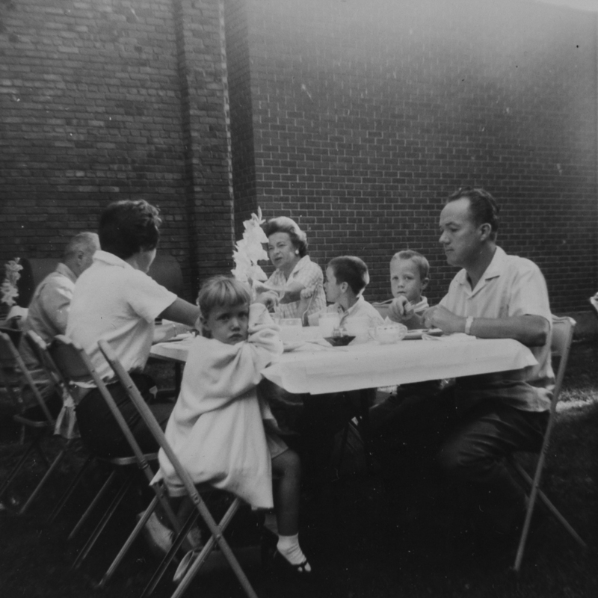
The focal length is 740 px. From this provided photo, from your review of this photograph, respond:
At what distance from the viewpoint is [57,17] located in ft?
27.1

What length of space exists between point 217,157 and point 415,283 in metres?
5.07

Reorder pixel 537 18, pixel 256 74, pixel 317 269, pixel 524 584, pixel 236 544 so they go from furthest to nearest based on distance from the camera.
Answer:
1. pixel 537 18
2. pixel 256 74
3. pixel 317 269
4. pixel 236 544
5. pixel 524 584

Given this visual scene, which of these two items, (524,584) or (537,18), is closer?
(524,584)

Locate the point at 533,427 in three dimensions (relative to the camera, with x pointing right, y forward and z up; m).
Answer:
(1.03, 3.24, -0.56)

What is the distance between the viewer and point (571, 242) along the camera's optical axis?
1103 centimetres

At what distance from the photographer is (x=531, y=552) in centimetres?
320

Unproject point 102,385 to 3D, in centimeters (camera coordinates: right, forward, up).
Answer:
(-79, 295, -35)

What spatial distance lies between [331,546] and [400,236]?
675cm

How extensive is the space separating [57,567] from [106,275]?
134 centimetres

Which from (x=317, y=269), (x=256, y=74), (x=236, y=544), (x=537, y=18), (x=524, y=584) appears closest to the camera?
(x=524, y=584)

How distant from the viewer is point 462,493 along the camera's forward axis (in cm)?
329

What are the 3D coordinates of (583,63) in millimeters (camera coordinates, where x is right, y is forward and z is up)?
(4247, 11016, 3522)

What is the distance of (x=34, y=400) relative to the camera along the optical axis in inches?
171

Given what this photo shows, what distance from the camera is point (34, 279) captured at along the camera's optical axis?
7.88 metres

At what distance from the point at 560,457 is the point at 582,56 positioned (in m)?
8.17

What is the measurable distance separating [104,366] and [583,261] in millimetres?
9420

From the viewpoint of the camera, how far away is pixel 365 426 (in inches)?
150

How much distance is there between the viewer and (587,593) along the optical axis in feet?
9.29

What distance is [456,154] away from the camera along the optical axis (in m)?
10.1

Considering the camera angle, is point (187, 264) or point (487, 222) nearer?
point (487, 222)

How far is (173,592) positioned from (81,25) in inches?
282

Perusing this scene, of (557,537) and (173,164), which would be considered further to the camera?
(173,164)
